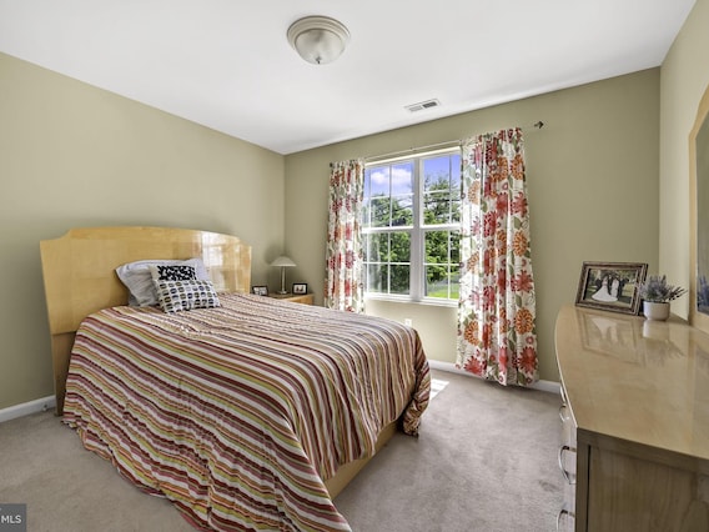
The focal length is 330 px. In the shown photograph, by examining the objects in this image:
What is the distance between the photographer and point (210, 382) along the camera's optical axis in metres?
1.44

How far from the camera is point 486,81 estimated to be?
2.74m

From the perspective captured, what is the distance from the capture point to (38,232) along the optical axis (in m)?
2.44

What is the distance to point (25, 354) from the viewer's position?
239 centimetres

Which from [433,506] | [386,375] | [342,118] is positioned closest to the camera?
[433,506]

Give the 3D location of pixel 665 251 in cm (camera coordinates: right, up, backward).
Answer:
(215, 10, -240)

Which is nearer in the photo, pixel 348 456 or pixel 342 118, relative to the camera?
pixel 348 456

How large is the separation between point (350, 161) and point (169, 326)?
9.04 feet

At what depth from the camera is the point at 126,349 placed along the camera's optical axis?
190 cm

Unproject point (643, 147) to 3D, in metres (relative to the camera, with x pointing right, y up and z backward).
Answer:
(2.16, 0.89, -2.61)

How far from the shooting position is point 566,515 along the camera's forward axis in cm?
100

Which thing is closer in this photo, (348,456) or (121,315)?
(348,456)

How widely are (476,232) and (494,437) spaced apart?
5.75 feet

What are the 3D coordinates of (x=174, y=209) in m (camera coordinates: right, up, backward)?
(-1.85, 0.58, -3.31)

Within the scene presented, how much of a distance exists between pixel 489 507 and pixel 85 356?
2585mm

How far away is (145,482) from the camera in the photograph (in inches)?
62.6

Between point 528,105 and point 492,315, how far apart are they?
1895 mm

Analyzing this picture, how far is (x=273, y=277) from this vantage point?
4488 mm

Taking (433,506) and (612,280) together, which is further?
(612,280)

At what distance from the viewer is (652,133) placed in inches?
101

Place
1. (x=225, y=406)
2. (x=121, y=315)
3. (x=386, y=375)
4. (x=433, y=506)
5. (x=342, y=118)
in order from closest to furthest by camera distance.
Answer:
(x=225, y=406), (x=433, y=506), (x=386, y=375), (x=121, y=315), (x=342, y=118)

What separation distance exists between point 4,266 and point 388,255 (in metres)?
3.33

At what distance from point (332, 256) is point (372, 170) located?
1.13 meters
